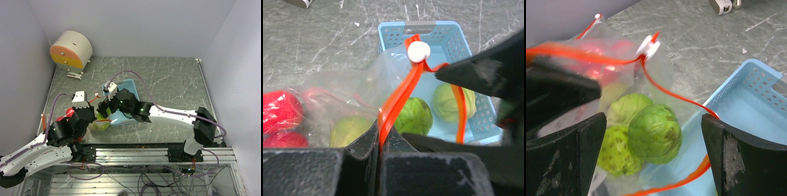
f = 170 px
[request] Depth check: which is nearer the camera, the red-orange zipper at (399,97) or the spot at (266,97)?
A: the spot at (266,97)
B: the red-orange zipper at (399,97)
[reply] B
[request] The spot at (288,68) is it farther from camera than the spot at (496,174)?
A: Yes
B: No
[reply] A
[request] Which one is closer up, the spot at (460,19) or the spot at (425,146)?
A: the spot at (460,19)
B: the spot at (425,146)
[reply] B
[request] Of the spot at (316,129) and the spot at (359,12), which sits deeper in the scene?
A: the spot at (316,129)
B: the spot at (359,12)
[reply] B
[request] If you stretched a string from the spot at (496,174) straight to the red-orange zipper at (399,97), how long would it be?
A: 4.3 inches
B: 2.7 inches
[reply] B
[request] Find the distance between the spot at (266,97) and the spot at (460,19).
A: 47.2 inches
B: 5.1 inches
C: 10.7 inches
D: 22.5 inches
[reply] D
